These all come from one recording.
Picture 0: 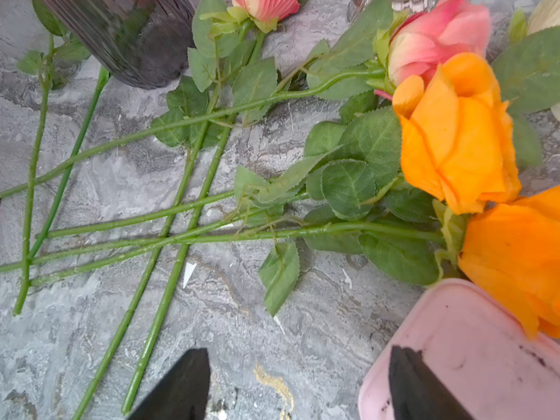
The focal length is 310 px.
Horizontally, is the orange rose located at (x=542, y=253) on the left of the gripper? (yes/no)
no
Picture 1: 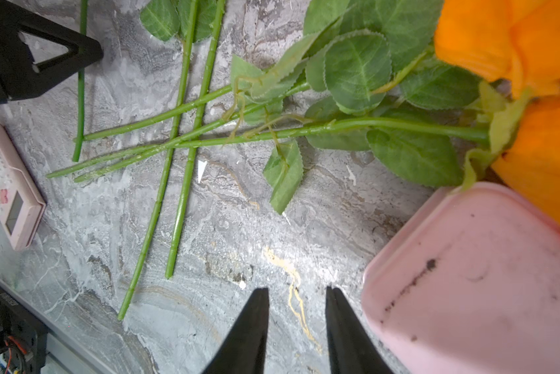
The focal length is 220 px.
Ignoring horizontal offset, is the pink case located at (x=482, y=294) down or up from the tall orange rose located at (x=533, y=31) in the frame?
down
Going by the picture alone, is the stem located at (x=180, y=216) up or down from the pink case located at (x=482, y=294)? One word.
up
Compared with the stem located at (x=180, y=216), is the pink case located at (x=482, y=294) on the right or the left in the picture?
right
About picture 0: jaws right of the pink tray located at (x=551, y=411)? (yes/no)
no
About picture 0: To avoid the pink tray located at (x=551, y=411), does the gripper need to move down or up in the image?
up
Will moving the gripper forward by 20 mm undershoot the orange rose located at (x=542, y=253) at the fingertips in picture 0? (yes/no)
yes
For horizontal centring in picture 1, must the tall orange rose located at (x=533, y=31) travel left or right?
left
